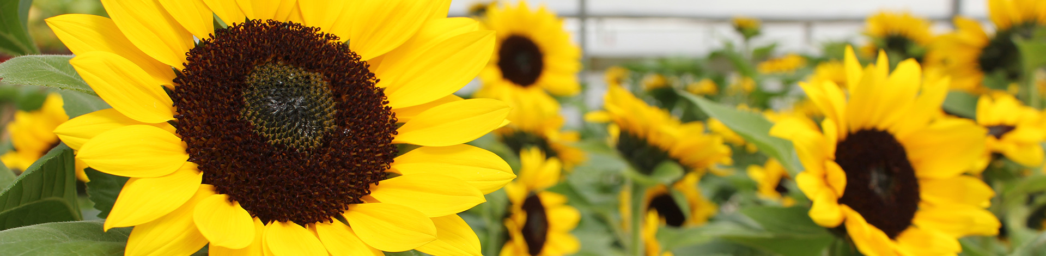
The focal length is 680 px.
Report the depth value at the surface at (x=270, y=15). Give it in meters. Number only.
0.243
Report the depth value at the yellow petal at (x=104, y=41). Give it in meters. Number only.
0.210
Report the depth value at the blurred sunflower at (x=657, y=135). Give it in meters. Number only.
0.625
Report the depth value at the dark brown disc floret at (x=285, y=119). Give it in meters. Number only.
0.236
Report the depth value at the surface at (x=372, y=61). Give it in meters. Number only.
0.259
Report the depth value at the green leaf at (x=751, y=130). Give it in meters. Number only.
0.402
